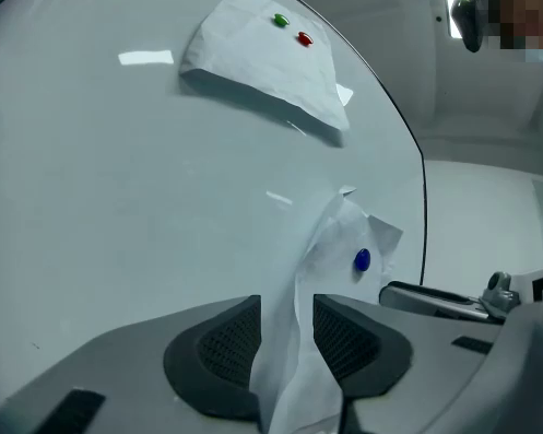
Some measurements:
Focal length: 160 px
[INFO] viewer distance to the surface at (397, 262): 25.3 centimetres
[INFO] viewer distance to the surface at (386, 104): 33.5 centimetres
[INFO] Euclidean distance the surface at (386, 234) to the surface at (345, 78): 29.7 centimetres
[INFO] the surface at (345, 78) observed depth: 23.6 centimetres
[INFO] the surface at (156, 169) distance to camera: 9.9 centimetres
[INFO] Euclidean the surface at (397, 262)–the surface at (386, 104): 41.6 centimetres
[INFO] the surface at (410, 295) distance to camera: 10.5 centimetres
